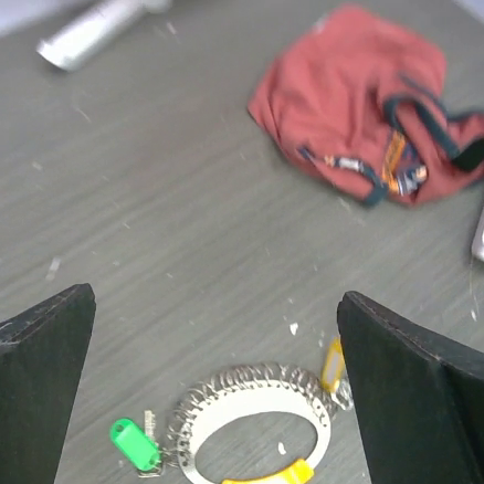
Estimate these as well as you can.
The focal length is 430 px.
Operator: Which would take less wrapping paper to cover completely, the red garment @ column 347, row 102 or the green key @ column 128, row 437?
Robot: the green key
Operator: If the camera pans right, does the red garment @ column 347, row 102 leave the frame later or earlier than whatever is at the centre right now?
Robot: later
Operator: When packing a bag, which of the green key @ column 128, row 437 or the red garment @ column 347, row 102 is the less bulky item to fit in?
Robot: the green key
